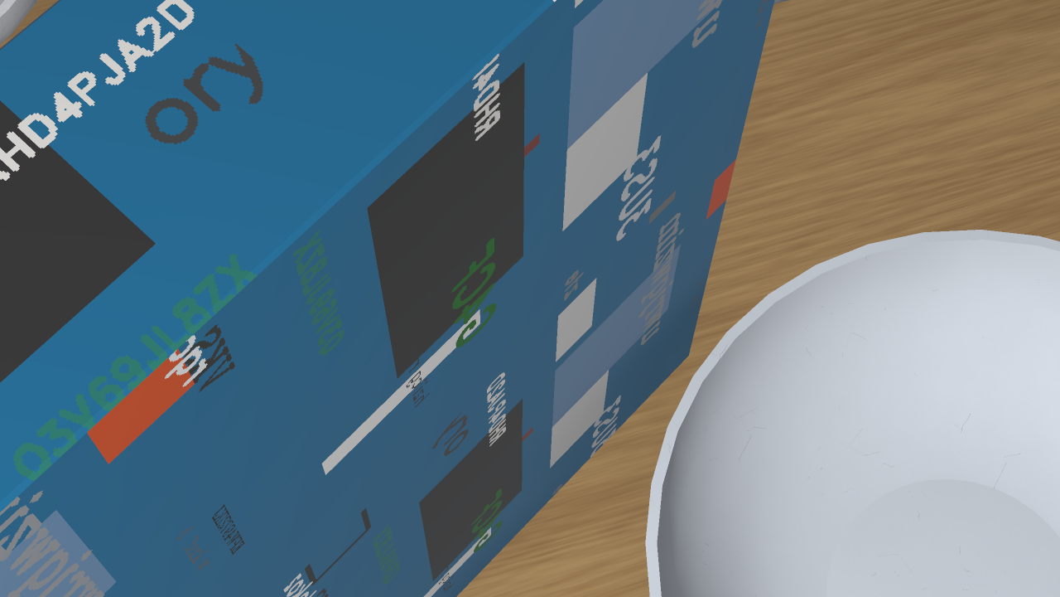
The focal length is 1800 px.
Looking through the camera, point (x=682, y=475) is about 49.3cm away.
Point (x=477, y=539) and point (x=604, y=24) sit about 22.3cm from each other.
The distance of point (x=227, y=294) from point (x=918, y=566) is about 31.8cm.
The Euclidean distance from point (x=11, y=387) to point (x=563, y=359) measures 19.8cm.
Looking through the camera, point (x=918, y=566) is about 52.1cm away.
Checking point (x=477, y=539) against point (x=227, y=294), the one with less depth is point (x=227, y=294).
Of the two, point (x=563, y=359) and point (x=604, y=24), the one nearest the camera is point (x=604, y=24).
From where the picture was taken, point (x=11, y=387) is about 24.9cm away.
